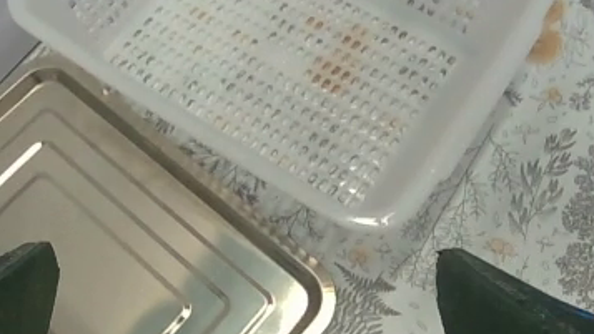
Q: sideways offset the shiny metal tray at (187,308) vs gripper
No need to be exact.
A: Left: 47 mm.
Q: What is the depth gap between the gripper fingertips and the shiny metal tray at (187,308), along the approach direction only? No need to be exact.
A: 161 mm.
